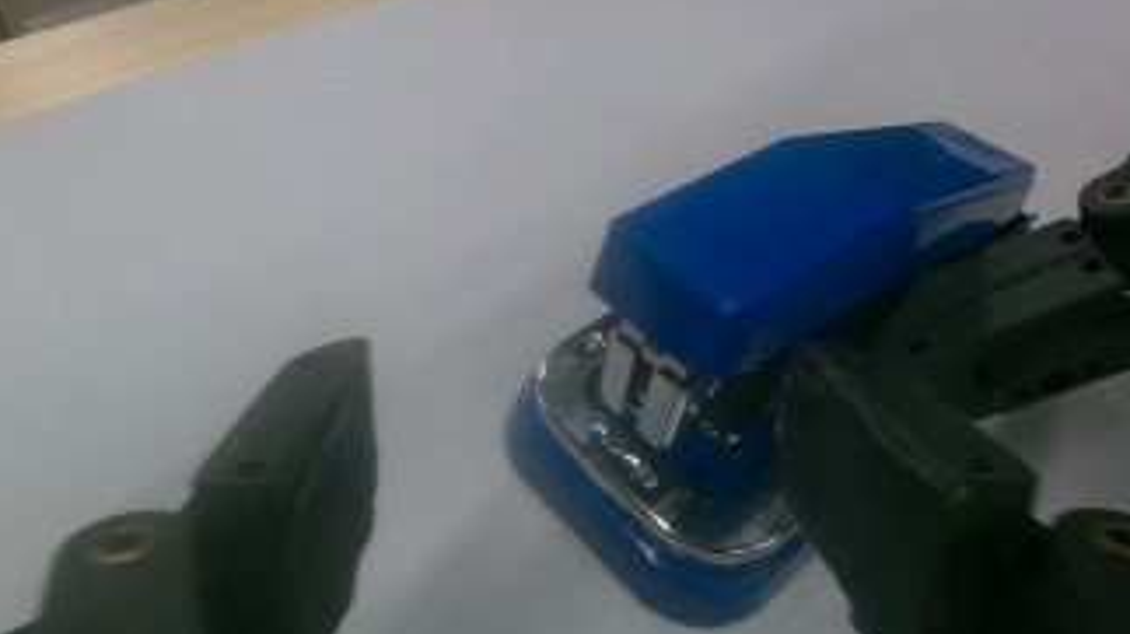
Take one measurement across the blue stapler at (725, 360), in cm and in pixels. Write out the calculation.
Real span ≈ 8.7 cm
Edge pixels: (599, 551), (879, 131)
Apparent span = √((879 − 599)² + (551 − 131)²) = 505 px
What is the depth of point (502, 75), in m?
0.242
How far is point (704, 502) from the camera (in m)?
0.123
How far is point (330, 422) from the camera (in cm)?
8.1
